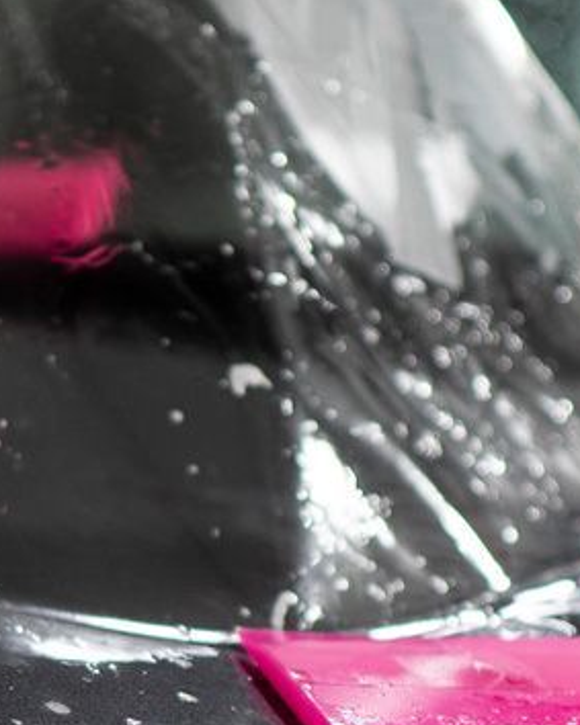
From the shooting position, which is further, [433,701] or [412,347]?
[412,347]

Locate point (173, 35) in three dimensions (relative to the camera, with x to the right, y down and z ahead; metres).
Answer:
(-0.05, -0.15, 0.86)

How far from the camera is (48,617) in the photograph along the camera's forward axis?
0.70m

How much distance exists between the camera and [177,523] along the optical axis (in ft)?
2.49

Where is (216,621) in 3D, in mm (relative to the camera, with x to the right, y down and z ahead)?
(-29, 101, 726)

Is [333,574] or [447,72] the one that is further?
[447,72]

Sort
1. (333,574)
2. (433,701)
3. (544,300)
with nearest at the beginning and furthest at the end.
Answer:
(433,701) → (333,574) → (544,300)

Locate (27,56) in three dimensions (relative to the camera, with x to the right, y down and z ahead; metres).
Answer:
(-0.12, -0.13, 0.84)

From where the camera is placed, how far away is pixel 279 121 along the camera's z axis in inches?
34.1

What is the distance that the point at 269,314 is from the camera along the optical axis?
2.73ft

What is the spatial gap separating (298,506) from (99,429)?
0.09 m

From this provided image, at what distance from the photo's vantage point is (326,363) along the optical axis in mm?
830

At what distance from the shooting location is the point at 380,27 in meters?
0.94

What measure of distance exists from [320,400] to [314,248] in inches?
3.1

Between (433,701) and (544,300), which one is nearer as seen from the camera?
(433,701)

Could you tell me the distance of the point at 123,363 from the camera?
0.80 metres

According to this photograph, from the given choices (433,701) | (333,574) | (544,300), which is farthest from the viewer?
(544,300)

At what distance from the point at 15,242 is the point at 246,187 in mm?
110

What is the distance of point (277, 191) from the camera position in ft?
2.81

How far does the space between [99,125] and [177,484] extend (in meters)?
0.17

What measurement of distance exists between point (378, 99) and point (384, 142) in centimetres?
2

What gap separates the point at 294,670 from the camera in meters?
0.66

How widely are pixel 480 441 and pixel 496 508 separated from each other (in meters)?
0.04
